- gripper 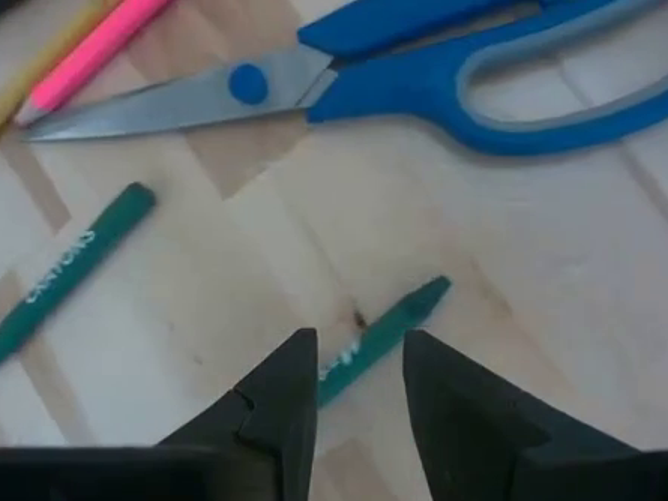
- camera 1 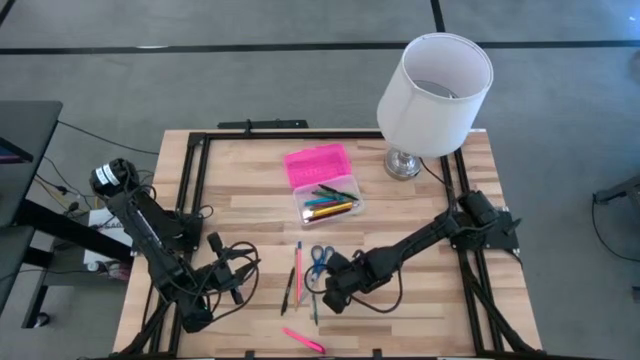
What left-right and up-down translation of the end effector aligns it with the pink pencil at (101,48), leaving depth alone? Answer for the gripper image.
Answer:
Left 7.3 cm, then up 6.5 cm.
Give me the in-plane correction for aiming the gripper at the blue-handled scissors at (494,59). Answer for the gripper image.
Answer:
Right 3.2 cm, then up 6.1 cm.
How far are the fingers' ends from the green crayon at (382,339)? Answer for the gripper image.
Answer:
~1.8 cm.
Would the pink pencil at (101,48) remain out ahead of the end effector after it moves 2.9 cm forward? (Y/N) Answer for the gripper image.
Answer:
Y.
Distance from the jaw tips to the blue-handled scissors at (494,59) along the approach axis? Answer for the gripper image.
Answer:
~2.8 cm.
